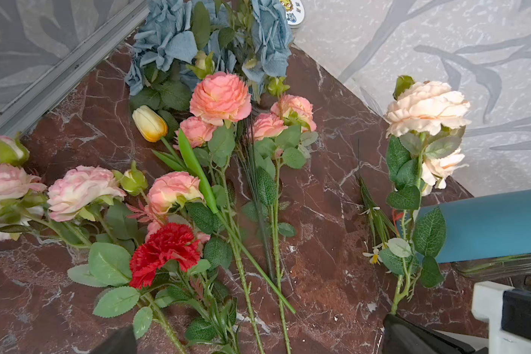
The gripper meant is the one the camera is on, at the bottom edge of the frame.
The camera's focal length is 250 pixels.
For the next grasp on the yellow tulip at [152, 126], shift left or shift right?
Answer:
left
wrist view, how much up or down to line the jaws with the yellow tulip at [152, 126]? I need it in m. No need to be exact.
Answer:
up: 0.02 m
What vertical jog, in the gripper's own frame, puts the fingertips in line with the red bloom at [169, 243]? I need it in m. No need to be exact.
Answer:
down: 0.06 m
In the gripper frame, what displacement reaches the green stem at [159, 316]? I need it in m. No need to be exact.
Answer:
left: 0.11 m, down: 0.15 m, forward: 0.13 m
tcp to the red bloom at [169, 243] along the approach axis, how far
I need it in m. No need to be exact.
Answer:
~0.14 m
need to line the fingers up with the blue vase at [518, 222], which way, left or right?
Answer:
right
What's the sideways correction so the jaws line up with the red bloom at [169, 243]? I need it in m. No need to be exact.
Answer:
left: 0.09 m
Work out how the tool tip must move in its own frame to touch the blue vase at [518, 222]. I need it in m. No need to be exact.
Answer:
right: 0.34 m, down: 0.09 m, forward: 0.22 m
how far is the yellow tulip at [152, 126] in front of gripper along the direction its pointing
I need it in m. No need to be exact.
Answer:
~0.26 m
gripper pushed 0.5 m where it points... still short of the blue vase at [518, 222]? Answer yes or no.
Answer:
no
